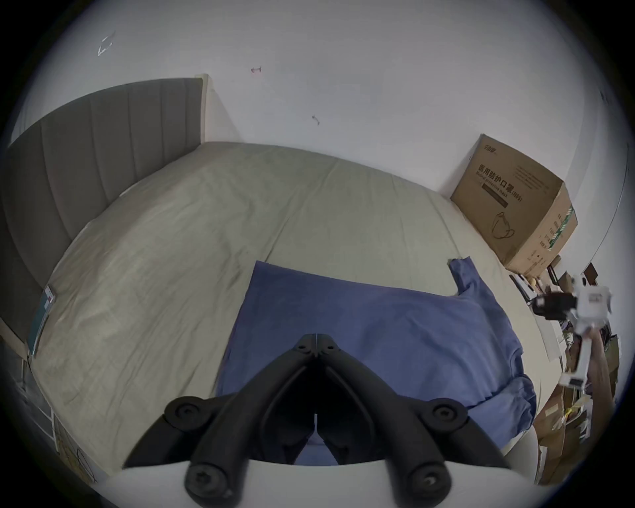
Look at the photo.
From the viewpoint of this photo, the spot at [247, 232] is 0.34 m away.
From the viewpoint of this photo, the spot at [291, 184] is 0.52 m away.
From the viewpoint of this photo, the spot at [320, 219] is 0.42 m away.
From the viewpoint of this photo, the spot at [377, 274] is 0.34 m away.
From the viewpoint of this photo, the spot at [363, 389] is 0.06 m away.
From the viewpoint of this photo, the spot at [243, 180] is 0.49 m away.
